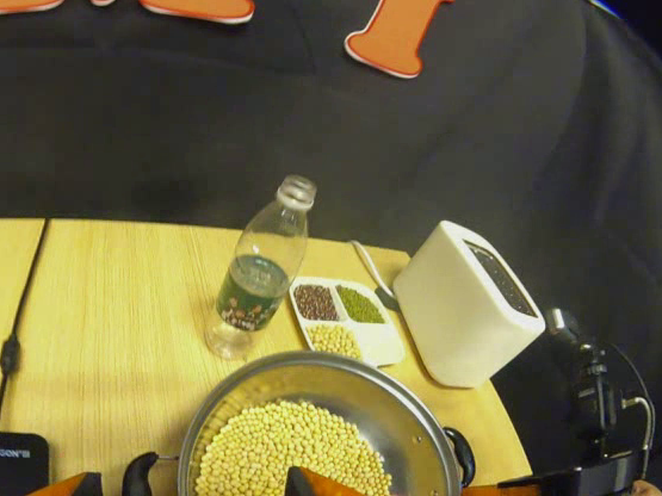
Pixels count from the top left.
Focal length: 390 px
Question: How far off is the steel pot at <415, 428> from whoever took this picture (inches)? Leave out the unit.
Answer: 12.9

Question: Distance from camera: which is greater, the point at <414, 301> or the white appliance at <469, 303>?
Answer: point at <414, 301>

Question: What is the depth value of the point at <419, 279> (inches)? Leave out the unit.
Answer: 21.7

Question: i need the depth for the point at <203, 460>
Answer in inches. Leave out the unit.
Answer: 9.5

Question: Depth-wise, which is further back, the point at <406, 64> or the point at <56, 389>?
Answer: point at <406, 64>

